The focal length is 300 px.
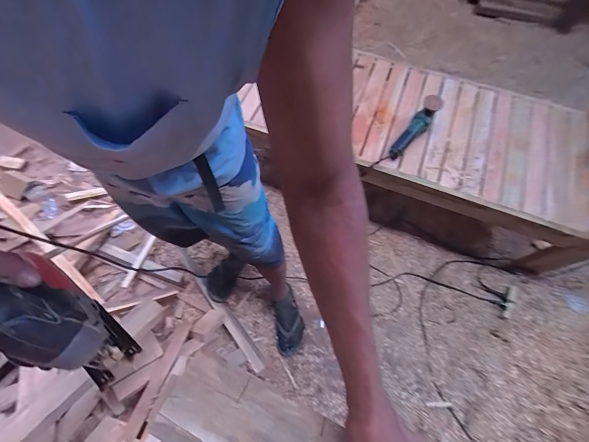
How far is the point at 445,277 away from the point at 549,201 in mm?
567

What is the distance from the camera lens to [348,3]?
18.9 centimetres

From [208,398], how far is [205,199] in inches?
14.64

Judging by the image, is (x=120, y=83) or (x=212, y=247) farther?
(x=212, y=247)

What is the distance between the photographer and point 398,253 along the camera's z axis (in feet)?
4.62

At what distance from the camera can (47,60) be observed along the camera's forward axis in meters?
0.19

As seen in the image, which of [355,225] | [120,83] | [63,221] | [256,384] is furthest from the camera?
[63,221]

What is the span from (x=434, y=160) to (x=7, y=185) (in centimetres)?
188.9

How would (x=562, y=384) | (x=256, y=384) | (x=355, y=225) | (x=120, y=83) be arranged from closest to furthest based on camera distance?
(x=120, y=83)
(x=355, y=225)
(x=256, y=384)
(x=562, y=384)

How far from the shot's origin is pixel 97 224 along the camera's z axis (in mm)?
1333

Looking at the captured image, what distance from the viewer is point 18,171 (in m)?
1.45

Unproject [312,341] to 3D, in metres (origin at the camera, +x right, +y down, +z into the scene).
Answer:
(0.070, 0.480, 1.187)

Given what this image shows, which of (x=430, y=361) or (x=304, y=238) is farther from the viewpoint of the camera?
(x=430, y=361)

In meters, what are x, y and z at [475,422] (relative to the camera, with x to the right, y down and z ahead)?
(0.665, 0.741, 1.097)

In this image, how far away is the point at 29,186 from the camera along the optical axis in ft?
4.67

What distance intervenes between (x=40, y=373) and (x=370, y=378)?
95.6 centimetres

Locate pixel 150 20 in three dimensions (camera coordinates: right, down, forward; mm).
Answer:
(-84, -118, 175)

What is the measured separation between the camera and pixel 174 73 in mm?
211

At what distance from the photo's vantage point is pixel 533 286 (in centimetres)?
139.8

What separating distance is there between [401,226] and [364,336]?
1.24 metres

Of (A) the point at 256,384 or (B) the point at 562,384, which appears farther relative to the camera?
(B) the point at 562,384

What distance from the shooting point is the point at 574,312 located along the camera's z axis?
1.37 metres

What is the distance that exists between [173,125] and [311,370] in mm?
1097
